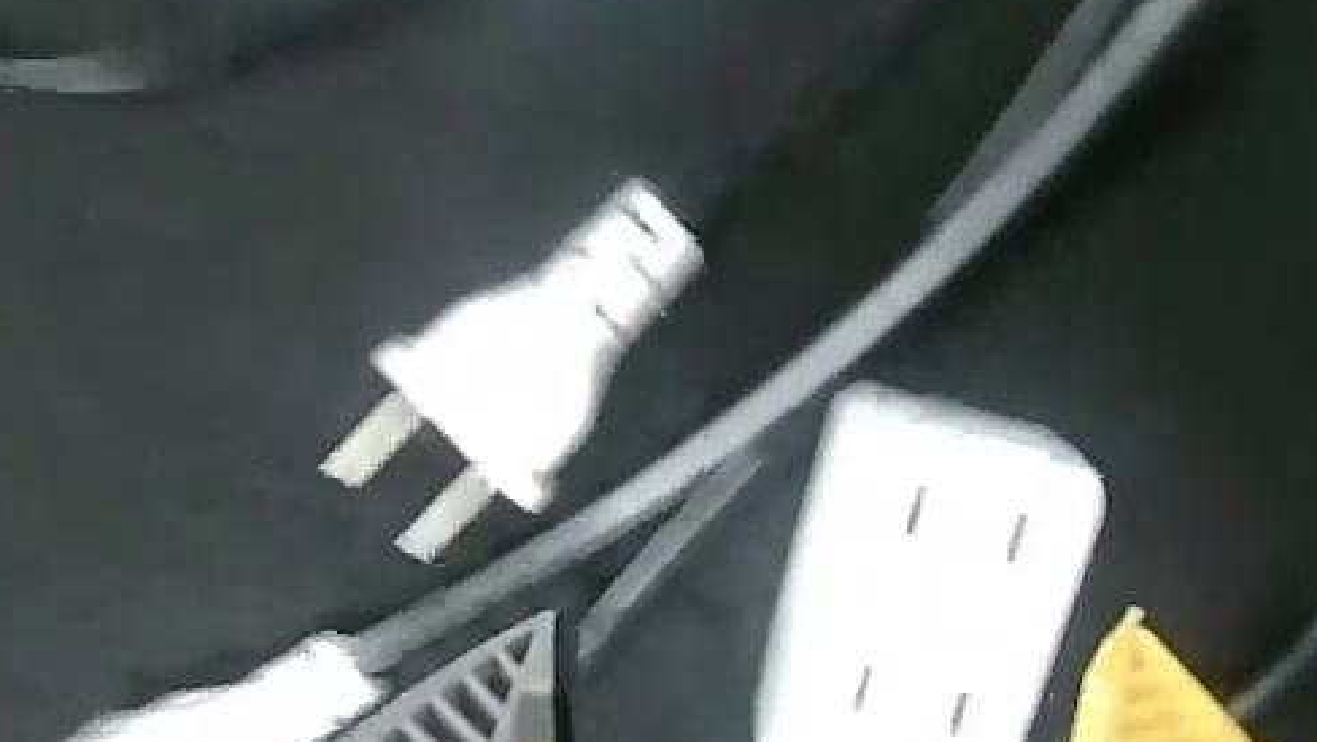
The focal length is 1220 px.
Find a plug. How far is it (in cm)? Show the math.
Pixel: (508, 371)
Edge pixels: (471, 298), (572, 452)
Apparent size = √((572 - 471)² + (452 - 298)²) = 184 px
Real size ≈ 2.2 cm
Depth = focal length · real size / apparent size = 1220 · 2.2 / 184 = 14.6 cm
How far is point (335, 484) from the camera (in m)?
0.16
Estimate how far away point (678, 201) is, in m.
0.15
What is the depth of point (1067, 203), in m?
0.14
